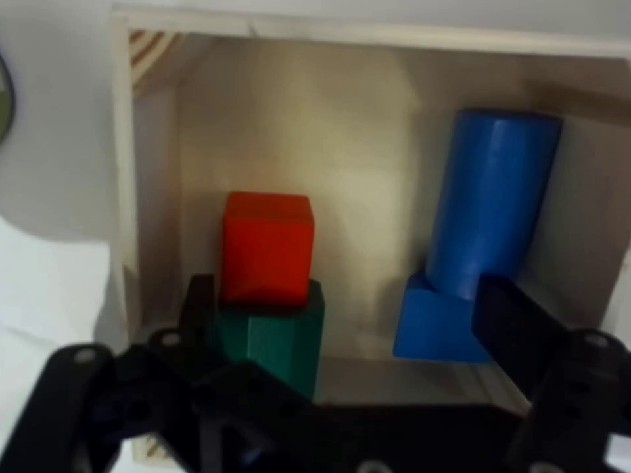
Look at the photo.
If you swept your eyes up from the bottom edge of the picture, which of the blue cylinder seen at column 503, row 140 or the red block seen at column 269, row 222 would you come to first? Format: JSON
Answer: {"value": "the red block"}
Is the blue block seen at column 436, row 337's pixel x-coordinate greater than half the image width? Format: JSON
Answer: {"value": "yes"}
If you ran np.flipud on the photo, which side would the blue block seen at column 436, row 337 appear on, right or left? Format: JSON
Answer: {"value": "right"}
